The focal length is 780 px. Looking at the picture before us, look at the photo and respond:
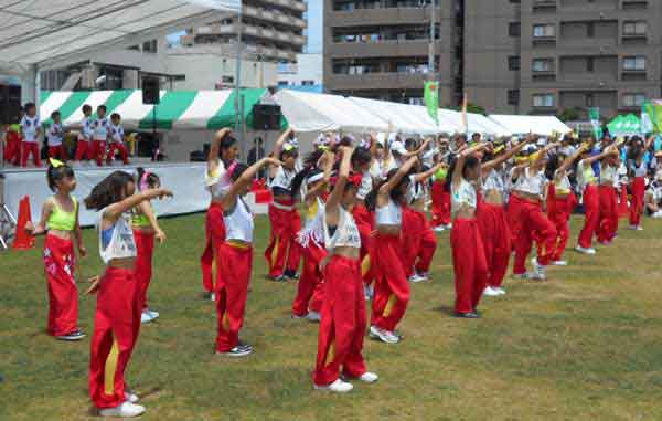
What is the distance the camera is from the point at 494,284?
10555mm

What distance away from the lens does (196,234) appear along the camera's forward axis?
661 inches

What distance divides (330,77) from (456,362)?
72.0 meters

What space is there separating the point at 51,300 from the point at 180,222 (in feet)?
35.7

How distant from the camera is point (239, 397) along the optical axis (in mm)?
6211

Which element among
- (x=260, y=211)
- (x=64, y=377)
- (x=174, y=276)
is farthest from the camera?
(x=260, y=211)

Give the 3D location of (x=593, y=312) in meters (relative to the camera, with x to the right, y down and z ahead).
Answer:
(3.17, 1.23, 9.42)

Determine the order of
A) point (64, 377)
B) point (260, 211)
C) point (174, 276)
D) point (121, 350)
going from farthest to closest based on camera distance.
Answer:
point (260, 211) → point (174, 276) → point (64, 377) → point (121, 350)

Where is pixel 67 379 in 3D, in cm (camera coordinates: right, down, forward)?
(-226, 145, 668)

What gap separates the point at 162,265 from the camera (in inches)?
502

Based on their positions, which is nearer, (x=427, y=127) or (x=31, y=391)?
(x=31, y=391)

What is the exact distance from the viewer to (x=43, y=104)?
3142cm

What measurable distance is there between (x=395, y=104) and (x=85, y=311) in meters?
25.5

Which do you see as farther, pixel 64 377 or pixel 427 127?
pixel 427 127

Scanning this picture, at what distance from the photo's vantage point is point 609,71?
65875mm

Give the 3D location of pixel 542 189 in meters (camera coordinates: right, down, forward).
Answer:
(3.09, -0.31, 11.38)

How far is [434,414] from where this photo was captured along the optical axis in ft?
19.0

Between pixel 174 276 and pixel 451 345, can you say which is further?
pixel 174 276

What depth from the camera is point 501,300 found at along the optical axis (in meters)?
10.1

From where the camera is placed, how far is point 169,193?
5.91m

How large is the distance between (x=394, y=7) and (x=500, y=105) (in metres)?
15.7

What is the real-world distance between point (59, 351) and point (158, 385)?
62.1 inches

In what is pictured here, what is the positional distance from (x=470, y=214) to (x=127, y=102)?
23.2m
